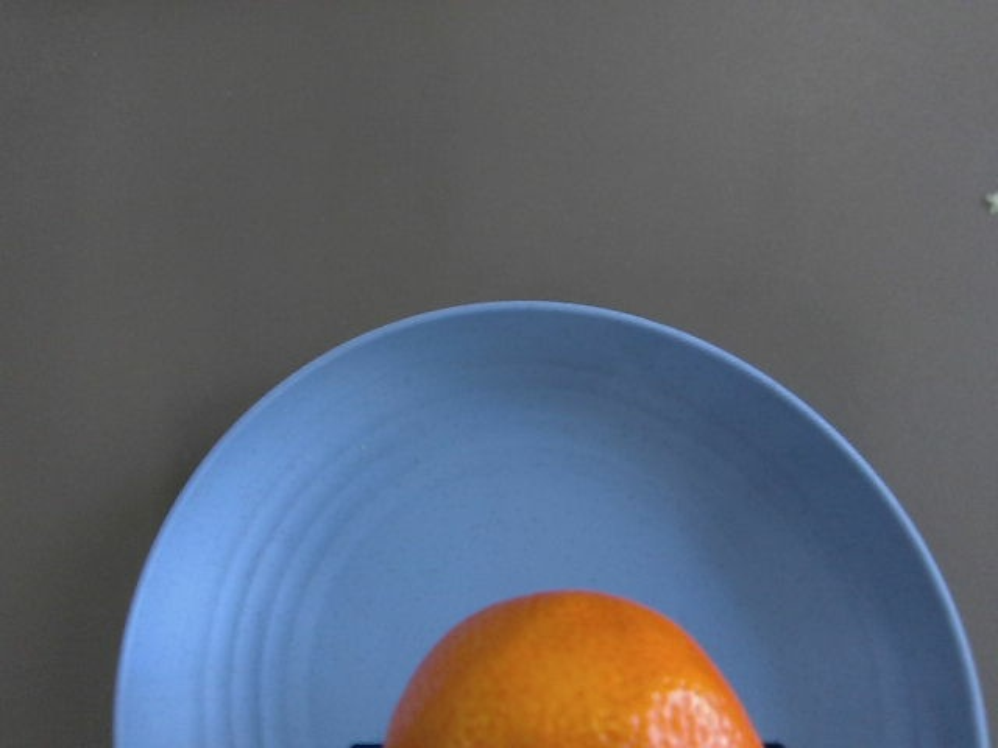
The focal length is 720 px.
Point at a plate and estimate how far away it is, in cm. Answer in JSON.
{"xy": [516, 454], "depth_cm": 22.4}
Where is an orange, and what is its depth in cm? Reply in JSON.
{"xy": [579, 672], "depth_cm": 13.2}
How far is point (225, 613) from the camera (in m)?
0.22
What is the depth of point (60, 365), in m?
0.26
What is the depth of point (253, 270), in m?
0.25
